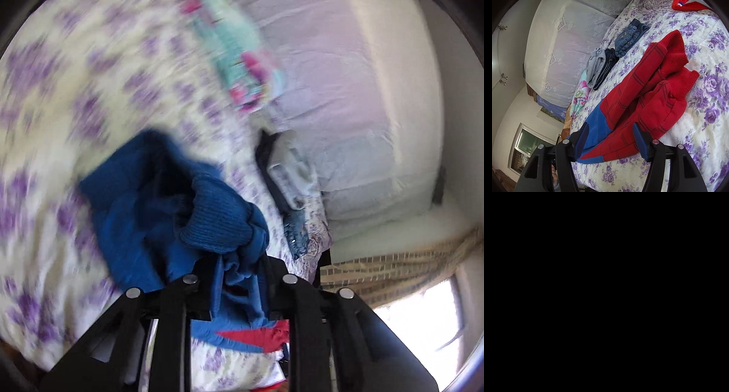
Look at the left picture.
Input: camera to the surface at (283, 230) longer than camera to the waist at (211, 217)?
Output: yes
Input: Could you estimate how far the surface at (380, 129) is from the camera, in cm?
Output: 71.5
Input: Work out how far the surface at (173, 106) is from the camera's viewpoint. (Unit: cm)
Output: 22.6
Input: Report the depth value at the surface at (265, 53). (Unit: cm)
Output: 51.1
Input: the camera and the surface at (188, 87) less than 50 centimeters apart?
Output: yes
